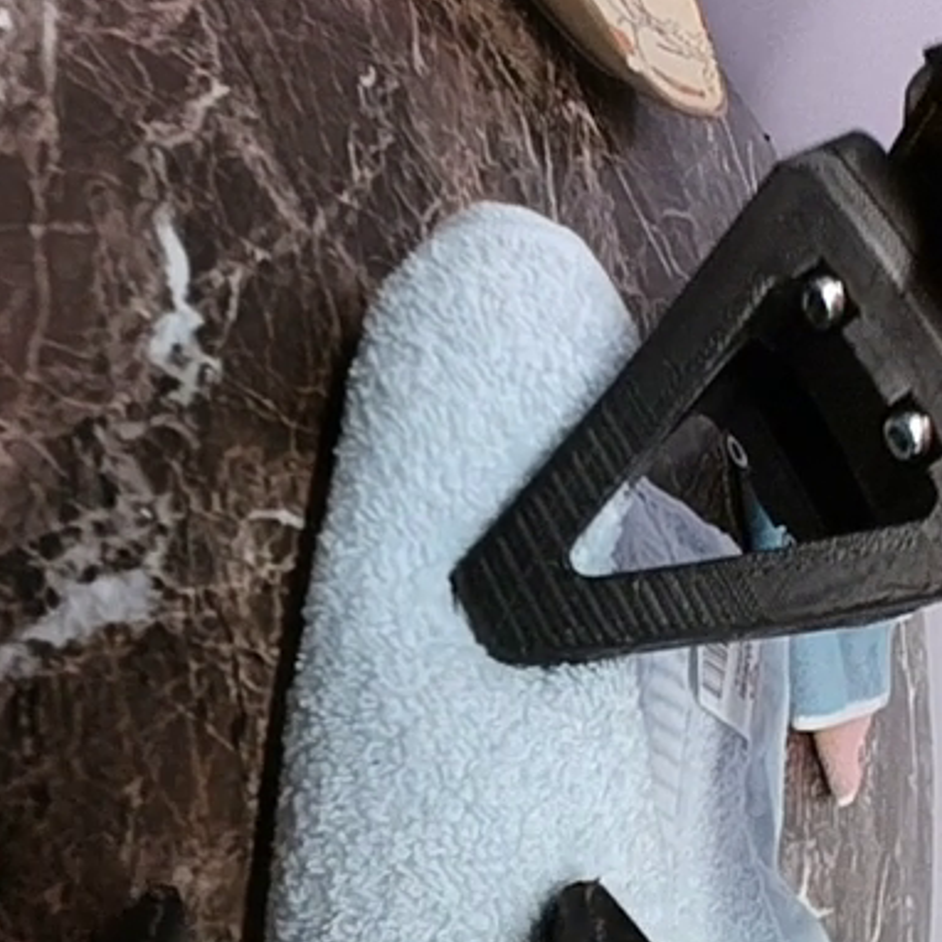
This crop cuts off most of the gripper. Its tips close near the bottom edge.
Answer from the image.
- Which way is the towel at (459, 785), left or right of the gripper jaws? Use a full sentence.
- With the gripper as reference, the towel at (459, 785) sits to the right.
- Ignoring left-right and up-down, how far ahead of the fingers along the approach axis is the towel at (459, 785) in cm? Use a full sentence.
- In the pointing direction, the distance still to close between the jaws and the towel at (459, 785) is 1.4 cm.
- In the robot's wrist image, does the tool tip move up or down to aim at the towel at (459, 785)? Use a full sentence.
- Aiming the end effector at the towel at (459, 785) requires, in the camera image, a move up.
